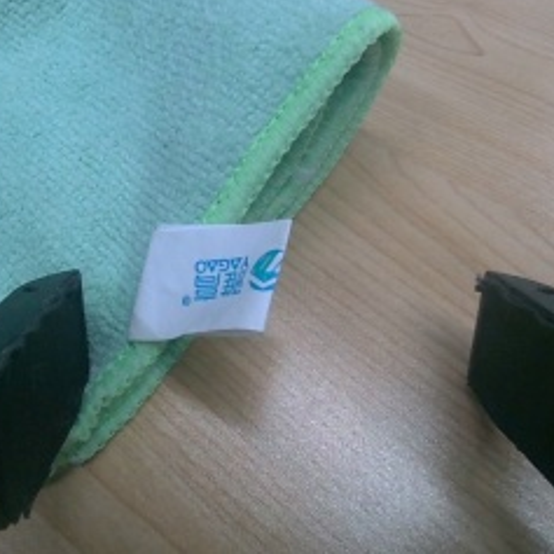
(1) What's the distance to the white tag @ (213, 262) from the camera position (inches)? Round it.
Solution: 3 in
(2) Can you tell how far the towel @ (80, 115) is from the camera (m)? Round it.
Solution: 0.10 m
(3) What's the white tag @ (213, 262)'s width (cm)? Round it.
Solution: 2 cm
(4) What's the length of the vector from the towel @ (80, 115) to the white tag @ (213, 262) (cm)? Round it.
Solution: 5 cm
